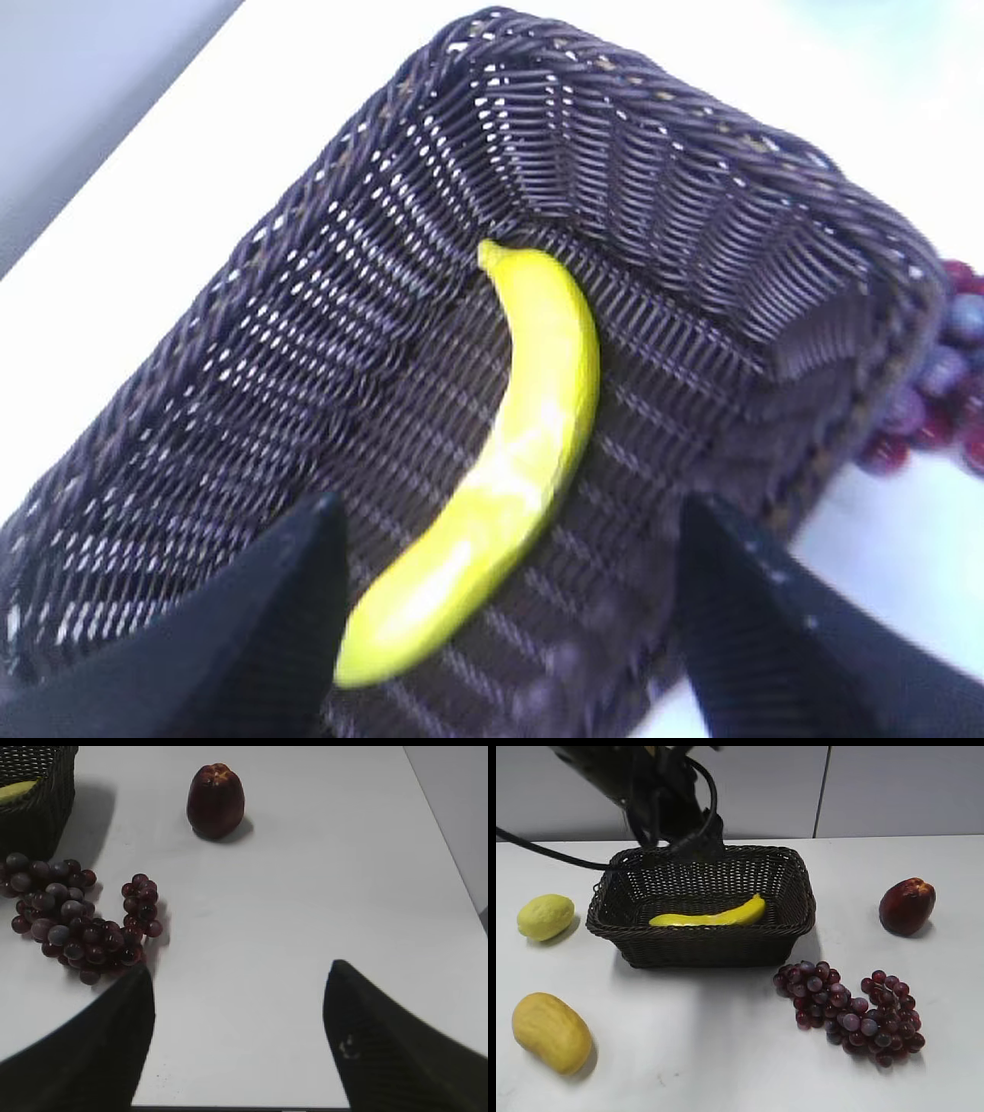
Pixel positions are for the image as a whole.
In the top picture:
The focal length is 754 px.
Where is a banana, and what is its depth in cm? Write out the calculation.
Position in the image: (515, 446)
Opposite edges: (425, 656), (561, 264)
Span in the image = √((561 - 425)² + (656 - 264)²) = 415 px
Actual span ≈ 16.3 cm
Distance = focal length · actual span / span in the image = 754 · 16.3 / 415 = 29.6 cm
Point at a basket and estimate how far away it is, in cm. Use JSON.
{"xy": [723, 261], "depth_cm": 27.7}
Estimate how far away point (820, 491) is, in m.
0.211
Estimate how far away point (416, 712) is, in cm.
28.9
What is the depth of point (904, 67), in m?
0.342
